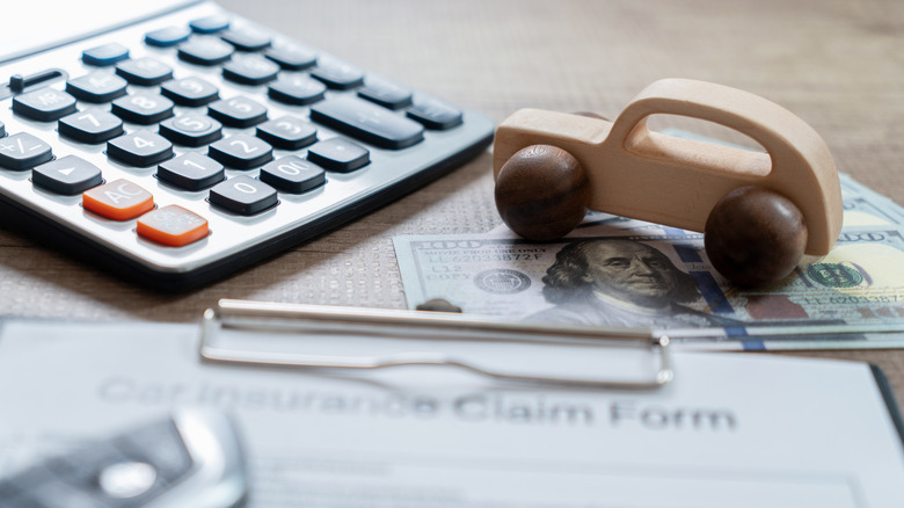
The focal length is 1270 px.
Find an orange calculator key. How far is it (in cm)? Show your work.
Position in the image: (118, 200)
Opposite edges: (81, 198), (153, 201)
Apparent span = √((153 − 81)² + (201 − 198)²) = 72 px
Real span ≈ 2.0 cm
Distance = focal length × real span ÷ apparent span = 1270 × 2.0 ÷ 72 = 35.3 cm
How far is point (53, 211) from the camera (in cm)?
34.8
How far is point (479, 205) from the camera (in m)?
0.408
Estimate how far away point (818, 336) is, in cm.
34.5
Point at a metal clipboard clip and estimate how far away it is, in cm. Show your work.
Position in the image: (421, 334)
Opposite edges: (202, 327), (668, 358)
Apparent span = √((668 − 202)² + (358 − 327)²) = 467 px
Real span ≈ 12.1 cm
Distance = focal length × real span ÷ apparent span = 1270 × 12.1 ÷ 467 = 32.9 cm
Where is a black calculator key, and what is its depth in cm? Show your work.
Position in the image: (367, 122)
Opposite edges: (311, 107), (423, 138)
Apparent span = √((423 − 311)² + (138 − 107)²) = 116 px
Real span ≈ 3.8 cm
Distance = focal length × real span ÷ apparent span = 1270 × 3.8 ÷ 116 = 41.6 cm
